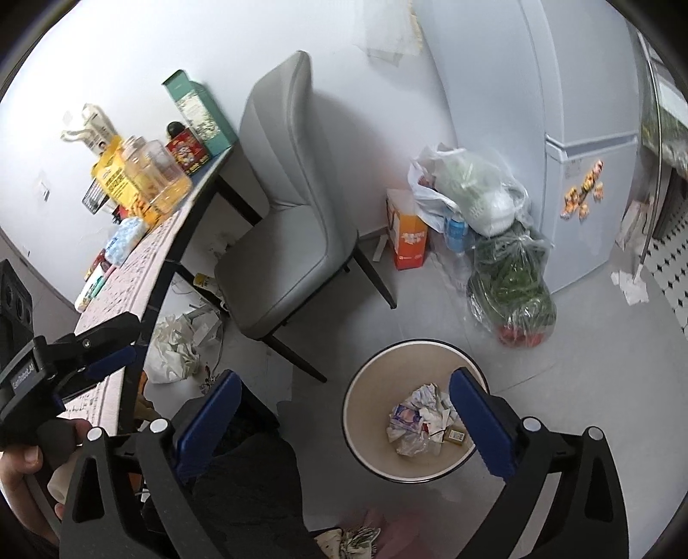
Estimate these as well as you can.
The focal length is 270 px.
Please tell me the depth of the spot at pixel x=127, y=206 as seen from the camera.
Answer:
About 56 centimeters.
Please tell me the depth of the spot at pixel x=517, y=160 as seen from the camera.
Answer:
About 52 centimeters.
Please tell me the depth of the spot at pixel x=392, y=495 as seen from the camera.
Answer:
About 62 centimeters.
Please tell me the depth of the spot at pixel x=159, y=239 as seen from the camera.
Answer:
About 40 centimeters.
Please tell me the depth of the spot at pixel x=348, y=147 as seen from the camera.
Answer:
About 85 centimeters.
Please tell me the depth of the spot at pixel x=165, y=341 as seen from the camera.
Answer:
About 127 centimeters.
